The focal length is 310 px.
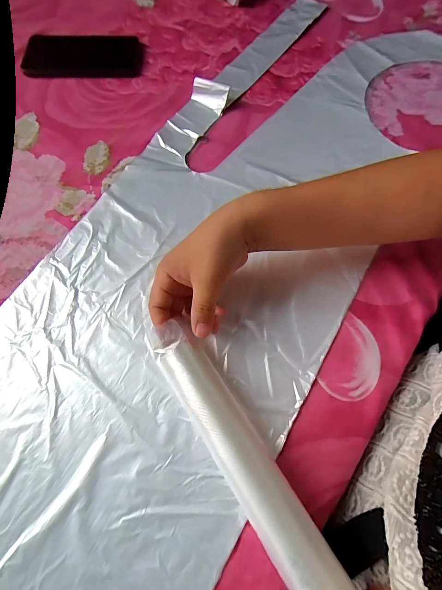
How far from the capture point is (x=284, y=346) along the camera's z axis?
12.03 inches

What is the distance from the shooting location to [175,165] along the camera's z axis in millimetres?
383

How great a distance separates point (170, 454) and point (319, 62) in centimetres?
54.0

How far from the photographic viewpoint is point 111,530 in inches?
9.95

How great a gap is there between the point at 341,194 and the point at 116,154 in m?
0.282

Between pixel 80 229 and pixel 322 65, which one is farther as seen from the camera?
pixel 322 65

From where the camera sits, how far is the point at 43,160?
389 millimetres

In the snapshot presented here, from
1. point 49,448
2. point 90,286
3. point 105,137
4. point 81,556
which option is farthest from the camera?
point 105,137

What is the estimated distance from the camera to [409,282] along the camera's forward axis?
12.95 inches

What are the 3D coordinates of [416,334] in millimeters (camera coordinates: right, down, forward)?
(196, 39, 313)

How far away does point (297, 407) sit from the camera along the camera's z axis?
0.930ft

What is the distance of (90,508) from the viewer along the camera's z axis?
0.259m

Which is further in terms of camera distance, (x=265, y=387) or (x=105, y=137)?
(x=105, y=137)

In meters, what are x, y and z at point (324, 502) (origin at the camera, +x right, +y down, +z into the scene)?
(0.088, 0.176, 0.267)

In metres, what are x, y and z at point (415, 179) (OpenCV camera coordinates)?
(0.156, -0.093, 0.251)

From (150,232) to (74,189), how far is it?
0.375 ft

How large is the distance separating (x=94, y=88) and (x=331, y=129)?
12.89 inches

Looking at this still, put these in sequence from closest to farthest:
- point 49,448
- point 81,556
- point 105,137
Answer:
point 81,556
point 49,448
point 105,137

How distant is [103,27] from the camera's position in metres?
0.486

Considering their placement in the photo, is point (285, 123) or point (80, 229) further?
point (285, 123)

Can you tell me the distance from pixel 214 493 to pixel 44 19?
0.709m

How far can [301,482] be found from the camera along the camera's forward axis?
269mm

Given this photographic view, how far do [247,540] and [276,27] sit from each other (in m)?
0.638
